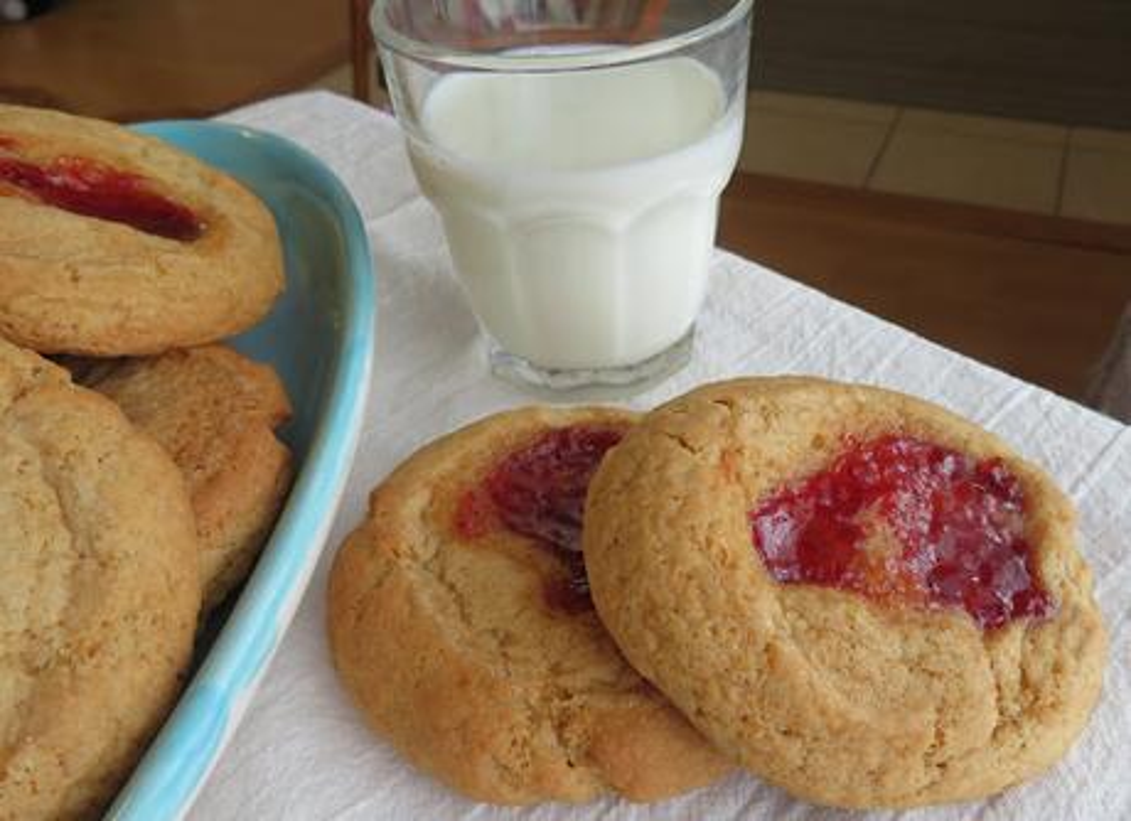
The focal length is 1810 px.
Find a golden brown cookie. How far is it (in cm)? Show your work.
Location: (847, 591)
Opposite edges: (601, 473), (1092, 704)
Size in pixels = √((1092 - 601)² + (704 - 473)²) = 543 px
Physical size ≈ 8.7 cm
Distance from the camera = focal length × physical size / size in pixels = 1810 × 8.7 / 543 = 29.0 cm
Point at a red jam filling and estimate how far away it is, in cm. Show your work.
Location: (920, 522)
Opposite edges: (758, 505), (1031, 551)
Size in pixels = √((1031 - 758)² + (551 - 505)²) = 277 px
Physical size ≈ 4.6 cm
Distance from the camera = focal length × physical size / size in pixels = 1810 × 4.6 / 277 = 30.1 cm
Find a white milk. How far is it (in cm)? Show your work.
Location: (581, 202)
Opposite edges: (515, 74), (657, 352)
Size in pixels = √((657 - 515)² + (352 - 74)²) = 312 px
Physical size ≈ 6.3 cm
Distance from the camera = focal length × physical size / size in pixels = 1810 × 6.3 / 312 = 36.5 cm
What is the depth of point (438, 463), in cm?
32.7
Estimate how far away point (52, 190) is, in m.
0.33
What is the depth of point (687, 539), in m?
0.29
